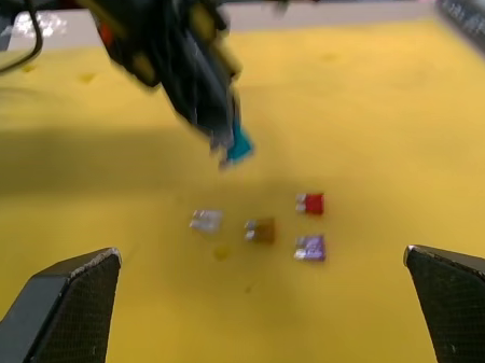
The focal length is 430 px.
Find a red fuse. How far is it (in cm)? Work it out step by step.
Position in the image: (308, 203)
Edges: (296, 204), (323, 204)
Size in the image = 323 - 296 = 27 px
True size: about 1.8 cm
Distance = focal length * true size / size in the image = 430 * 1.8 / 27 = 28.7 cm
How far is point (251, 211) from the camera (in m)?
0.289
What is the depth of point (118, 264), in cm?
10.6
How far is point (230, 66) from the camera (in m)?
0.213
